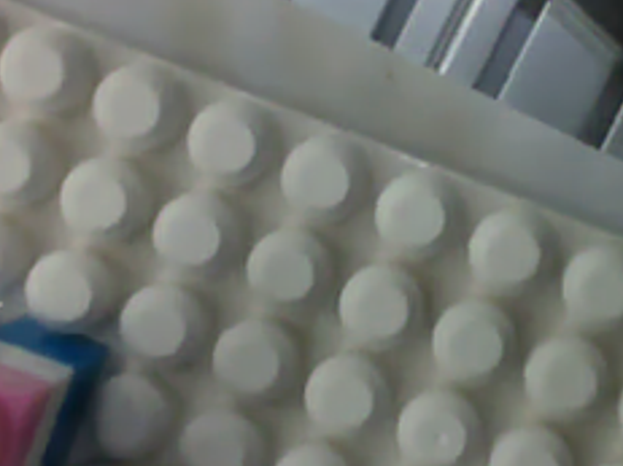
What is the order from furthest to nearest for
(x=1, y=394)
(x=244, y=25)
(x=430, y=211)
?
(x=244, y=25), (x=430, y=211), (x=1, y=394)

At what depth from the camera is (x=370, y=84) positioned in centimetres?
41.6

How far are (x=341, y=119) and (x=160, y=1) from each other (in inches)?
2.91

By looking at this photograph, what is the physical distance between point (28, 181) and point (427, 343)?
0.135 metres

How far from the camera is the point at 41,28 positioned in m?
0.388

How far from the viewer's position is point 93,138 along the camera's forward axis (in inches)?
15.47

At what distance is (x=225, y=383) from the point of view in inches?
15.33

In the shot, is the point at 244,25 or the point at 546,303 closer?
the point at 546,303

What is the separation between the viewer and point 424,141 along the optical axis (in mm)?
414

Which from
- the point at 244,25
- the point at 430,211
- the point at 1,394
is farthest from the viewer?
the point at 244,25

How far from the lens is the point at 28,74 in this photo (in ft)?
1.268

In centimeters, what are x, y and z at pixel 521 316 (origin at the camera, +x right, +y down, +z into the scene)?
(6.6, 2.6, 38.2)

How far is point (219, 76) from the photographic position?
0.420 m

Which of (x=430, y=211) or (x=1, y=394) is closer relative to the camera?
(x=1, y=394)

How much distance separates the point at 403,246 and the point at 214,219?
0.196ft

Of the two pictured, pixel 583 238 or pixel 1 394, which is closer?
pixel 1 394

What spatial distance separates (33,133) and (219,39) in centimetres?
7.2

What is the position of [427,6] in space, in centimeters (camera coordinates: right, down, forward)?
(4.0, -7.8, 41.5)

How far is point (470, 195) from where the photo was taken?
38.6 cm

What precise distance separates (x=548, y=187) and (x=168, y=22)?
142mm

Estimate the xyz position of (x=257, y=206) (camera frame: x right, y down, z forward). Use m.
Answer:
(-0.017, -0.009, 0.388)

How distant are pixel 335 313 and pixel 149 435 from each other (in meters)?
0.071

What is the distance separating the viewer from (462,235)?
38.2cm
